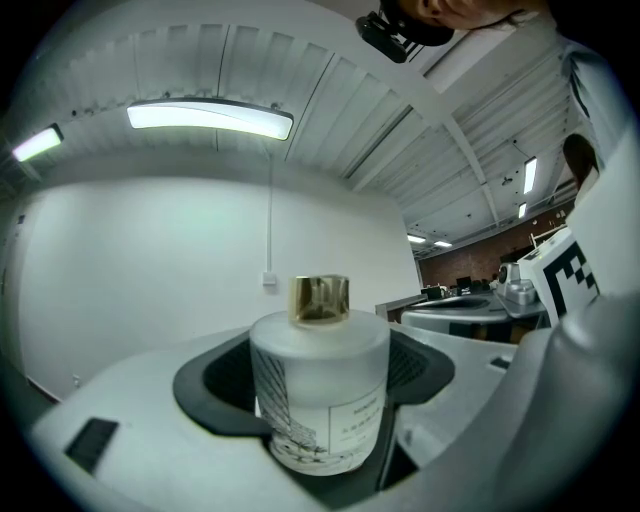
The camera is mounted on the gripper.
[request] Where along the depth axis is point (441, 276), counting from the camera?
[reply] Its depth is about 5026 millimeters.
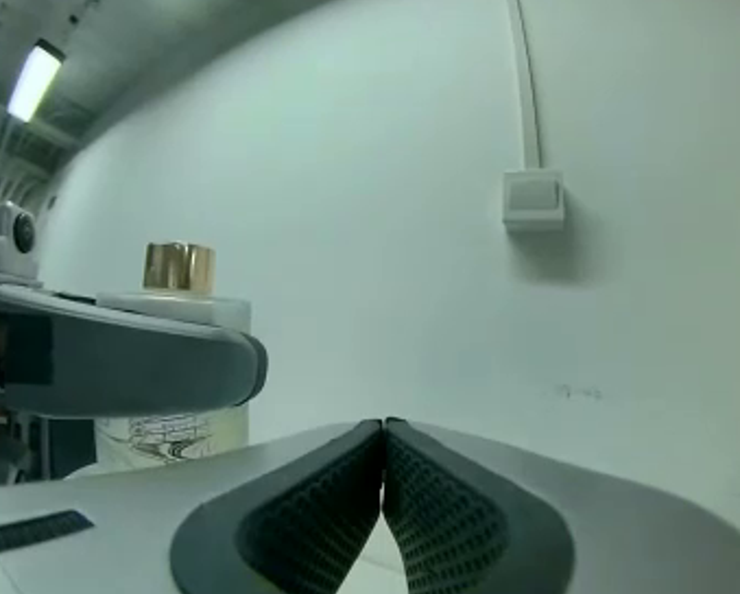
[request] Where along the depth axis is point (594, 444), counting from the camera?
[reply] Its depth is about 362 millimeters.
